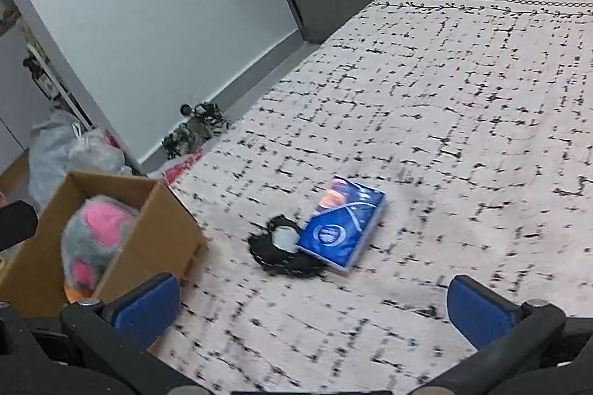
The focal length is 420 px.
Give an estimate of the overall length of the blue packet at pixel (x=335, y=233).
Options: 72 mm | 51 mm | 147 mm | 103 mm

72 mm

